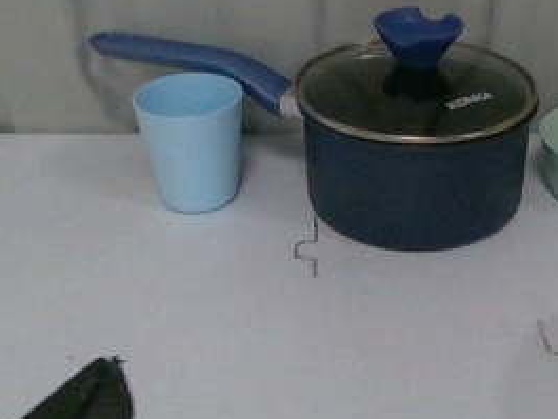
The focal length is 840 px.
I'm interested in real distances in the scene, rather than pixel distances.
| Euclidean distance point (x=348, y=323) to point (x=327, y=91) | 16.5 cm |
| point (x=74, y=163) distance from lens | 70.4 cm |
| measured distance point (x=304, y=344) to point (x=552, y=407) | 14.6 cm |
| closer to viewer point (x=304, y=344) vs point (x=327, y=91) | Point (x=304, y=344) |
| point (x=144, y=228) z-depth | 61.4 cm |
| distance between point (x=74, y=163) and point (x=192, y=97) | 12.9 cm |
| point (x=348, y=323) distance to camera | 50.9 cm |
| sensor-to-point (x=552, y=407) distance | 43.9 cm |
